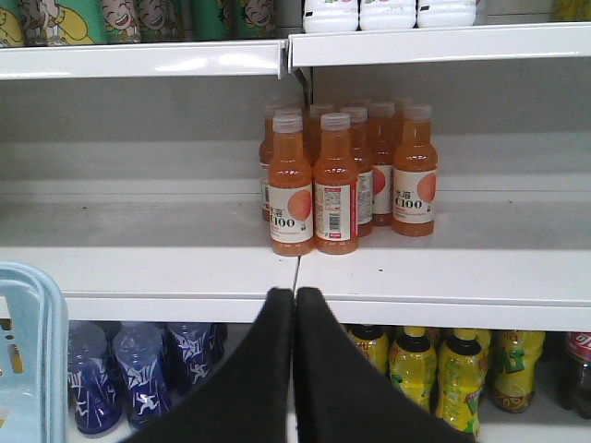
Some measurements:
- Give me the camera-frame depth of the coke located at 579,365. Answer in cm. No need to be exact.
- Roughly 71 centimeters.
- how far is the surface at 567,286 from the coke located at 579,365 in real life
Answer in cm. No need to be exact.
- Roughly 24 centimeters.
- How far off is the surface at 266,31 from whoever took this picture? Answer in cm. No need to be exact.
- Roughly 71 centimeters.
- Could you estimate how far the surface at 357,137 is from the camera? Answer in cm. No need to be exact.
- Roughly 66 centimeters.
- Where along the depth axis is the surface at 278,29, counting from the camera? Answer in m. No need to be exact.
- Roughly 0.77 meters.
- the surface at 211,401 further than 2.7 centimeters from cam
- Yes.
